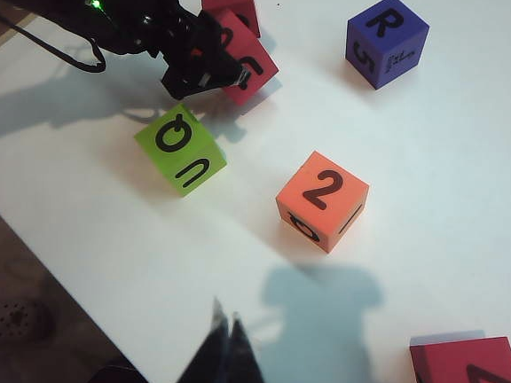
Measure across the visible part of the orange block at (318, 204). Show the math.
Actual size ≈ 6.3 cm
Opposite edges: (299, 231), (344, 170)
Size in pixels = √((344 − 299)² + (231 − 170)²) = 76 px
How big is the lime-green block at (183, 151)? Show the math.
Actual size ≈ 6.7 cm
Opposite edges: (159, 119), (205, 179)
Size in pixels = √((205 − 159)² + (179 − 119)²) = 76 px
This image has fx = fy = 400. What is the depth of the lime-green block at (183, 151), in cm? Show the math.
Depth = focal length × actual size / size in pixels = 400 × 6.7 / 76 = 35.3 cm
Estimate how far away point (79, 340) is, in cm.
109.5
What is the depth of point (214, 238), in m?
0.350
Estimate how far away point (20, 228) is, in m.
0.380
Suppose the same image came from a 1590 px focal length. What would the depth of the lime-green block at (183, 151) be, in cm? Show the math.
Depth = focal length × actual size / size in pixels = 1590 × 6.7 / 76 = 140.2 cm
